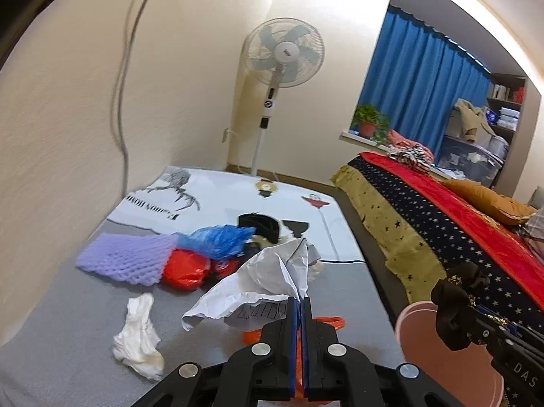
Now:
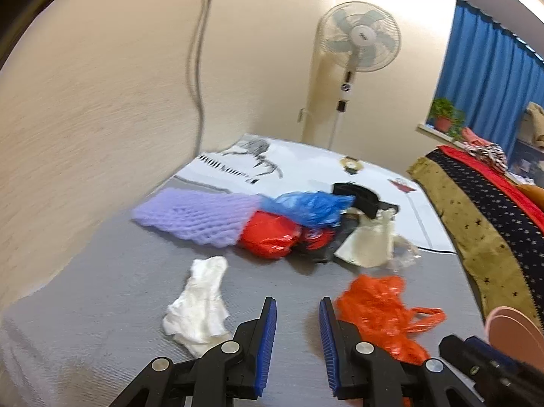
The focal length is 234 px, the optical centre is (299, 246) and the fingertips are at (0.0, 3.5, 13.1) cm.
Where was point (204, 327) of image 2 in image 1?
[140, 350]
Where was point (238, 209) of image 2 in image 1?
[158, 251]
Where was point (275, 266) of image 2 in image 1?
[193, 295]
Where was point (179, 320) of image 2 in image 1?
[123, 347]
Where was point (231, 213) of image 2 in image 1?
[154, 255]
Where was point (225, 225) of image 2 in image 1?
[149, 267]
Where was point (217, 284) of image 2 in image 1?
[147, 316]
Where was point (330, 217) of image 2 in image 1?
[233, 249]
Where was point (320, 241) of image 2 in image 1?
[228, 271]
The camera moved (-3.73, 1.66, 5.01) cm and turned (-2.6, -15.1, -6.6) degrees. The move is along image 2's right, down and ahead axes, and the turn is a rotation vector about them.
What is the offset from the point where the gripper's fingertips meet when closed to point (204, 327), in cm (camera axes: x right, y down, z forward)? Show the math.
Same point in image 1: (140, 350)
Lens distortion: too large to triangulate
Depth by eye ≈ 15.4 cm
Right of the camera ≈ -7.0 cm
Down from the camera ≈ 6.0 cm
Offset = (right, down, depth) − fingertips = (-7.0, 6.0, 15.4) − (0.0, 3.5, 13.1) = (-7.0, 2.5, 2.3) cm
Between the fingers? no
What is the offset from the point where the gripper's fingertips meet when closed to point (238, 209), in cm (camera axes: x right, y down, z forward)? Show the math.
Same point in image 1: (158, 251)
Lens distortion: significant, but it mostly cancels in the depth
Without the rotation = (158, 251) rotated by (2.6, 15.1, 6.6) degrees = (233, 229)
Disparity in y = 229 − 209 = 20 px
Pixels from centre = 229 − 246 = -17 px
Depth = (focal length × move down − pixels from centre × move ahead) ÷ disparity = (234 × 1.66 − (-17) × 5.01) ÷ 20 = (388.44 − (-85.17)) ÷ 20 = 473.61 ÷ 20 = 23.7 cm
Right of the camera ≈ -6.4 cm
Down from the camera ≈ -3.9 cm
Offset = (right, down, depth) − fingertips = (-6.4, -3.9, 23.7) − (0.0, 3.5, 13.1) = (-6.4, -7.4, 10.6) cm
Between the fingers? no
